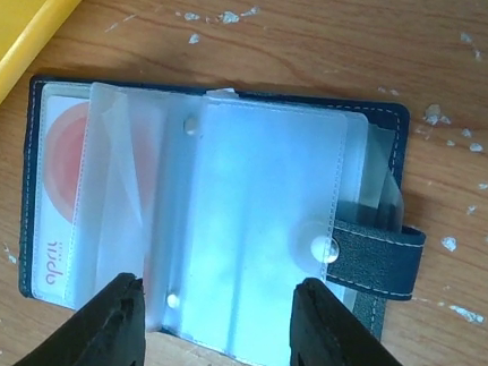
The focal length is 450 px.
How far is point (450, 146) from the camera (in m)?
0.149
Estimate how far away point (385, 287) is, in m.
0.141
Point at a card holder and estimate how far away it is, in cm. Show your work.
Pixel: (267, 190)
Endpoints: (212, 347), (232, 90)
Apparent span = √((232 - 212)² + (347 - 90)²) = 258 px
True span ≈ 9.8 cm
Depth = focal length × true span / apparent span = 450 × 9.8 / 258 = 17.1 cm
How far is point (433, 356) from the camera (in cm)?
15.4
